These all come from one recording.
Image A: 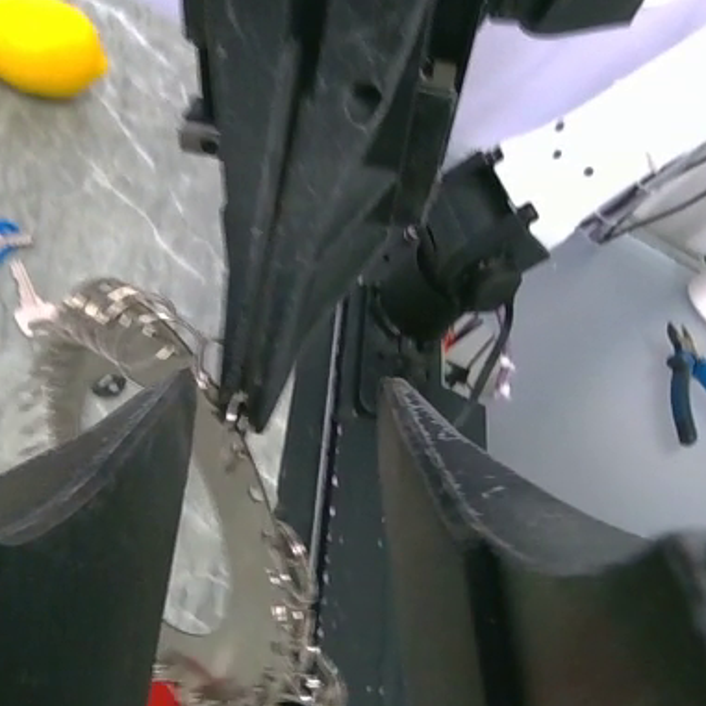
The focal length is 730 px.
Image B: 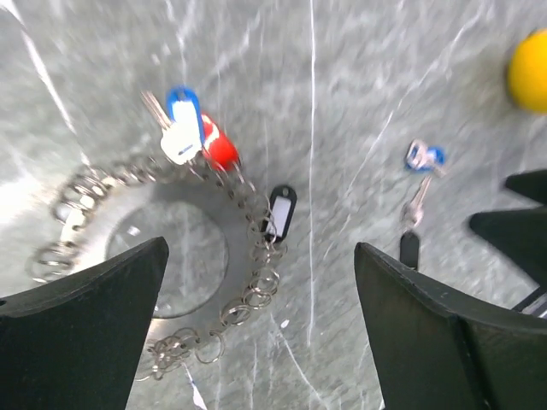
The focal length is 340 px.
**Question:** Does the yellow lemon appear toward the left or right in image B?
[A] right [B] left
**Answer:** A

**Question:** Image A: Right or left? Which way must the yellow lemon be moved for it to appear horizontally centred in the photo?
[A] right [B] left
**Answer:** A

